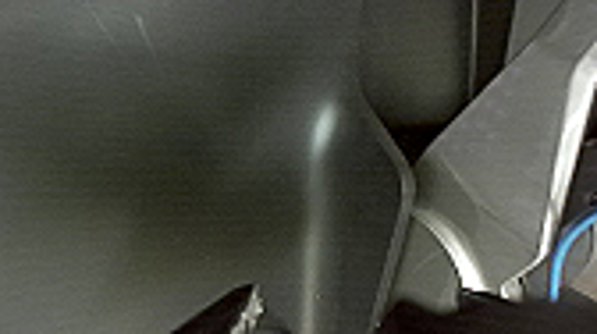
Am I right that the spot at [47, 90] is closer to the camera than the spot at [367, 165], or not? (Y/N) Y
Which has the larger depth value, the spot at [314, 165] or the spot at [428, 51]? spot at [428, 51]
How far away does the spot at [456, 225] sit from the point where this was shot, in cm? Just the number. 17.0
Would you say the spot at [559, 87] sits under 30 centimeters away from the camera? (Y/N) Y
